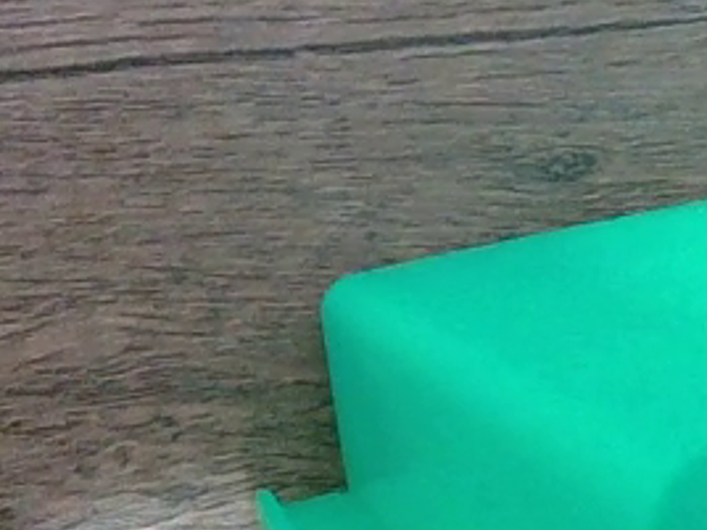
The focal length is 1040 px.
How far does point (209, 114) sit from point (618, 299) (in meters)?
0.04

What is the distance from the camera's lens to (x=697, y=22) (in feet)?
0.37

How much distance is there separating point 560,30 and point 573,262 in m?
0.03

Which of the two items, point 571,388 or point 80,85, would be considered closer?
point 571,388

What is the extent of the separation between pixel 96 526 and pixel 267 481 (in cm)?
1.7

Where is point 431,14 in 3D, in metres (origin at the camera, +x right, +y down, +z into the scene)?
(0.008, -0.024, 0.102)

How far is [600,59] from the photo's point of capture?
10.9 centimetres

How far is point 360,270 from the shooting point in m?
0.10

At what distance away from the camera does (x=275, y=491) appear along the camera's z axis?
0.10m

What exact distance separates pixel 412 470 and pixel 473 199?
32 mm

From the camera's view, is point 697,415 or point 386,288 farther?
point 386,288

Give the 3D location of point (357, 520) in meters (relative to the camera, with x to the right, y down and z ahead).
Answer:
(0.000, 0.025, 0.099)

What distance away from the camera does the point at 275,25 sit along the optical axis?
9.8cm

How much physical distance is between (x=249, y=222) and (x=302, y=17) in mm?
20

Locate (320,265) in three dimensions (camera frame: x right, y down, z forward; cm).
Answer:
(-0.3, 0.0, 10.3)

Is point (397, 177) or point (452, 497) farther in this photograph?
point (397, 177)

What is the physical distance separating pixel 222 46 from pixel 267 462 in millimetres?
41

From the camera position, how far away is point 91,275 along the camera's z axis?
0.10 meters

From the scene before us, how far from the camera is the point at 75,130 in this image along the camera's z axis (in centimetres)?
9.4

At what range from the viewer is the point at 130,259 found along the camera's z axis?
0.318 ft

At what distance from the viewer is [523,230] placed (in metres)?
0.11
